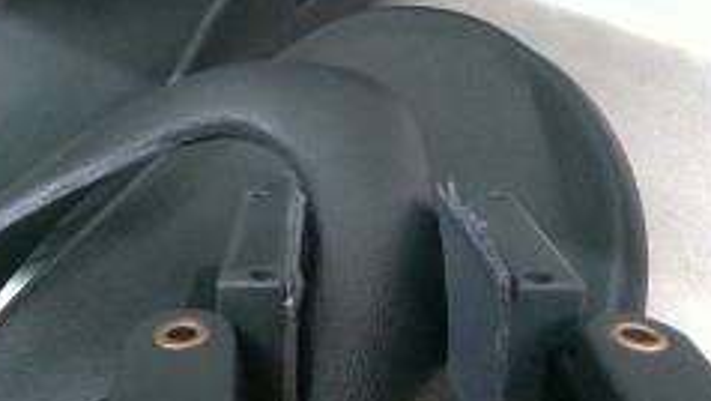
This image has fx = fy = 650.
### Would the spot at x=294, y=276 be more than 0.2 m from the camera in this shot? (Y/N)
N.

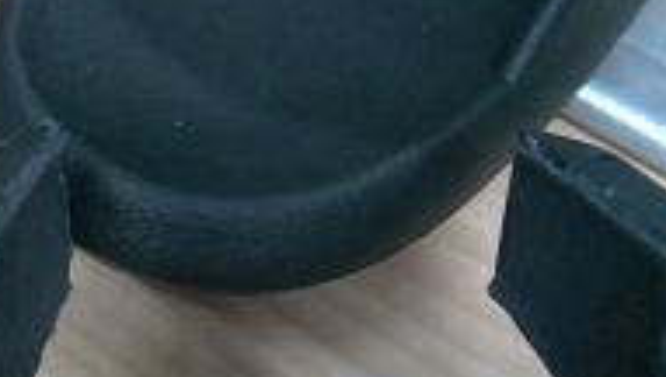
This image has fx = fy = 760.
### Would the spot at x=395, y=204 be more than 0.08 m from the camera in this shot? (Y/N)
Y.

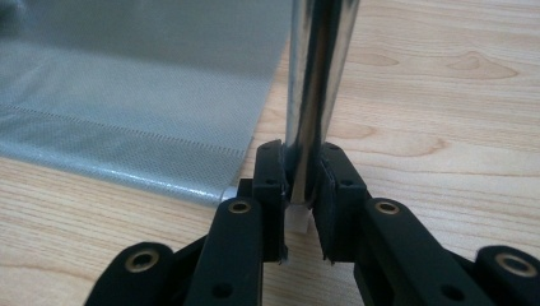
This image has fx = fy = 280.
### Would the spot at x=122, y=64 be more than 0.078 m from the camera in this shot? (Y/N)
Y.

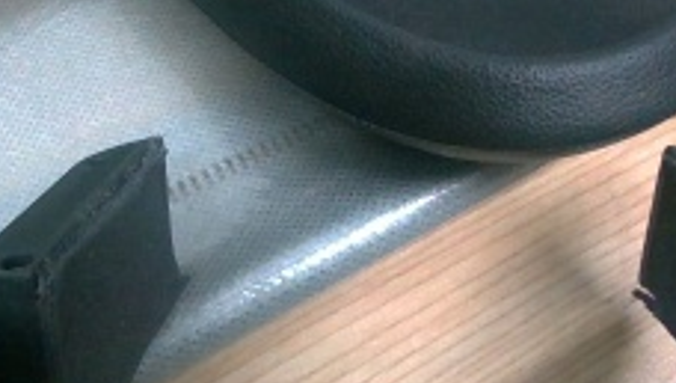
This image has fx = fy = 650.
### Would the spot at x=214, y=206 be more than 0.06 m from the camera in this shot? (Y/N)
Y.

